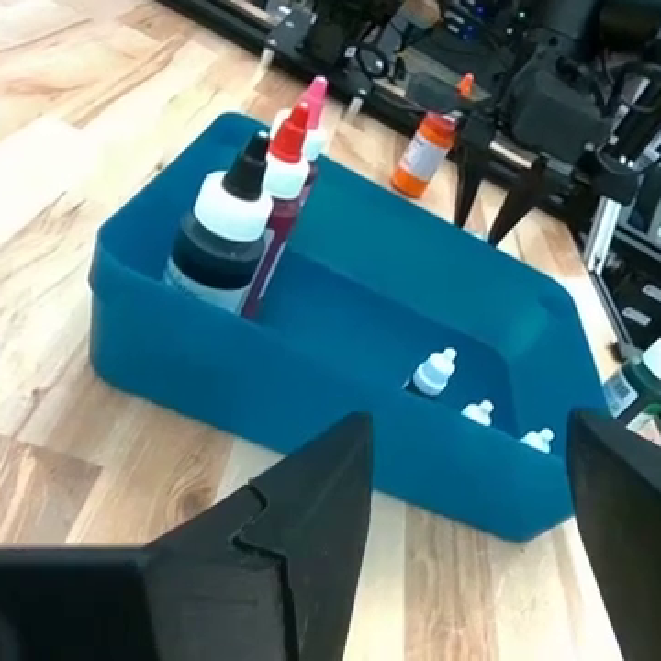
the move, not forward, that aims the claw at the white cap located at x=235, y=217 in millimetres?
Left 81 mm, then up 21 mm

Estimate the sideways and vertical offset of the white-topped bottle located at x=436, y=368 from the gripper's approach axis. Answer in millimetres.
Left 3 mm, then down 68 mm

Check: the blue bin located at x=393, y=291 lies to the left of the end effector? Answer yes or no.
Yes

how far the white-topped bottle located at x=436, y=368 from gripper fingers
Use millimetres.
205 mm

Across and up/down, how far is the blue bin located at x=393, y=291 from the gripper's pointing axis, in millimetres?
Left 31 mm, then down 59 mm

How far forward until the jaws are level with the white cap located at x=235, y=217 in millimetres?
131 mm

